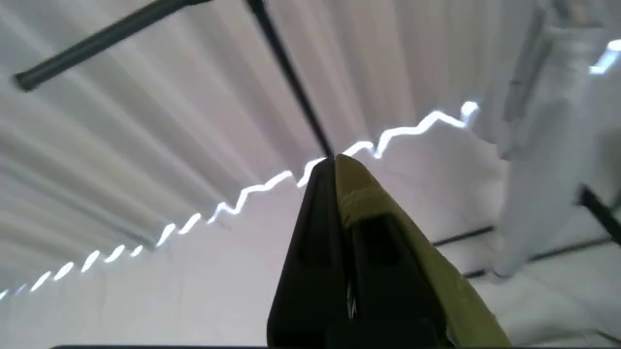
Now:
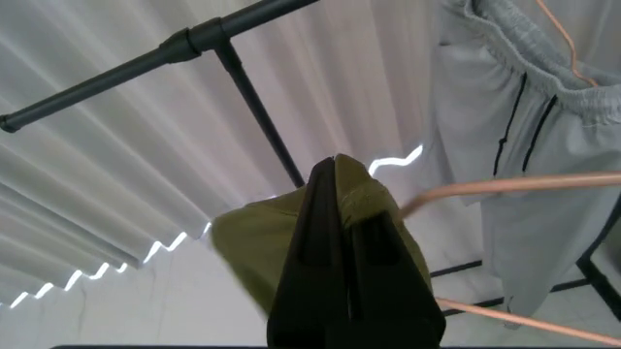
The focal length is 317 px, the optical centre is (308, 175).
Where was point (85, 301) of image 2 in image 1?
[103, 285]
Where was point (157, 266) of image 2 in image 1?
[172, 248]
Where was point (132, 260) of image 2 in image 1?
[146, 243]
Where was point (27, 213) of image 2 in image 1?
[39, 199]
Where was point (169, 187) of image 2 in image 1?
[179, 166]
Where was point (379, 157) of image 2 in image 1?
[391, 127]
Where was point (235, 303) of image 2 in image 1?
[252, 279]
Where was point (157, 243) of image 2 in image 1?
[170, 226]
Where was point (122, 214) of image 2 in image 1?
[133, 196]
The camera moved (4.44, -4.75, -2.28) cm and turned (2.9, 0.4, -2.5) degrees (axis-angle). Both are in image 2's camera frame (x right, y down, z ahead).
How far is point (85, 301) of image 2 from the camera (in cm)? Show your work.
In image 1: (103, 285)
Lens distortion: small
With the camera's turn undone = (103, 285) rotated by (-2.9, -0.4, 2.5) degrees = (91, 294)
Disparity in y = 294 − 301 = -7 px, too small to triangulate
Depth by eye ≈ 169.8 cm
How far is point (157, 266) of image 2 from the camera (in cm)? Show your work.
In image 1: (172, 248)
Lens distortion: small
With the camera's turn undone = (172, 248) rotated by (-2.9, -0.4, 2.5) degrees = (164, 259)
Disparity in x = 164 − 157 = 7 px, too small to triangulate
Depth by eye ≈ 168.7 cm
